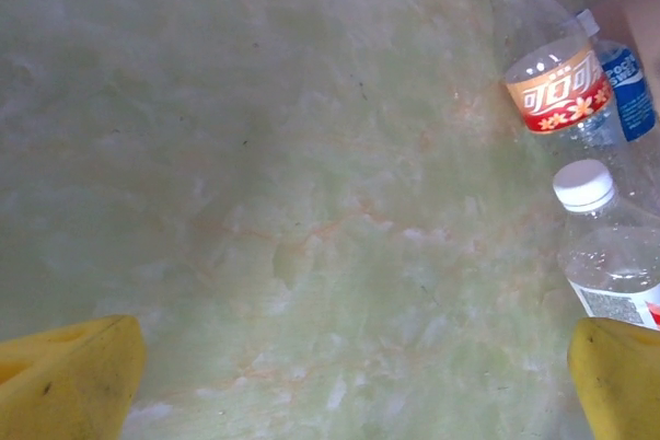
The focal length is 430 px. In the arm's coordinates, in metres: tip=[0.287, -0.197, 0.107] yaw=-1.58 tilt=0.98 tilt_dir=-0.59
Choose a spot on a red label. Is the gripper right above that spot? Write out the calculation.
Red label: pixel (550, 79)
Where the gripper would land: (201, 299)
Offset right in the picture ~ 0.203 m
Offset up in the picture ~ 0.144 m
Picture right, in the arm's axes = (cos(yaw), sin(yaw)) = (cos(-1.58), sin(-1.58)) = (-0.009, -1.000)
Picture up, in the arm's axes = (-sin(yaw), cos(yaw)) = (1.000, -0.009)
Move = offset right * picture right + offset up * picture up = 0.203 * (-0.009, -1.000) + 0.144 * (1.000, -0.009) = (0.142, -0.204) m
New position = tip + move = (0.287, -0.197) + (0.142, -0.204) = (0.429, -0.401) m
Distance to move = sqrt(0.142**2 + (-0.204)**2) = 0.249 m
Lined up (within 0.02 m)? 0.249 >= 0.02, so no
